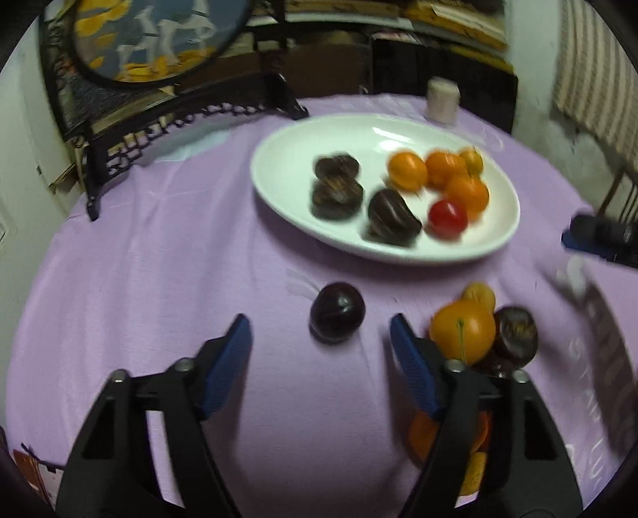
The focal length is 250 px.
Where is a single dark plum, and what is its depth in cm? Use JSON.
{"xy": [337, 312], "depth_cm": 11.4}
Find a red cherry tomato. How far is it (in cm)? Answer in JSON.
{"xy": [447, 219], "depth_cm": 15.6}
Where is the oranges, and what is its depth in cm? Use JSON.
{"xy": [438, 171], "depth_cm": 19.7}
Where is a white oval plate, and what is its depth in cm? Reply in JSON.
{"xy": [291, 159], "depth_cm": 24.3}
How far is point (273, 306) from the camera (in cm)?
14.6
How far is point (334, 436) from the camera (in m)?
0.095
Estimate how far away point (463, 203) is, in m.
0.170
